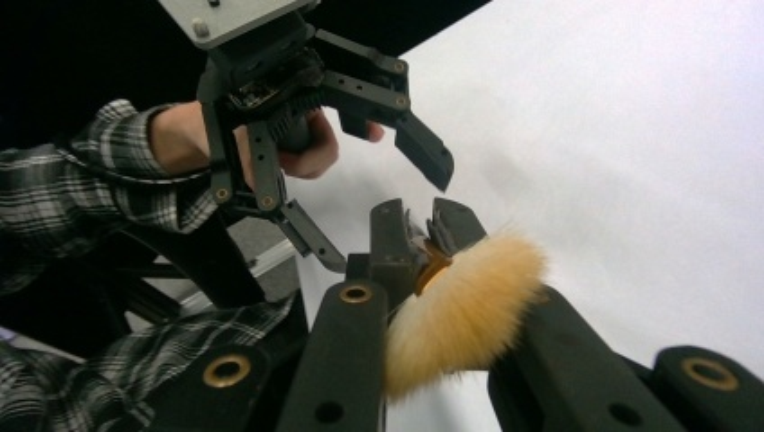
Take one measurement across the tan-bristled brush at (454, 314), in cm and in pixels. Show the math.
Physical size ~ 1.9 cm
Endpoints: (429, 287), (495, 358)
Size in the image = sqrt((495 - 429)**2 + (358 - 287)**2) = 97 px
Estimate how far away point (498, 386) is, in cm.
7.2
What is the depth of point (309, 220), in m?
0.183
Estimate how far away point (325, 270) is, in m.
0.308
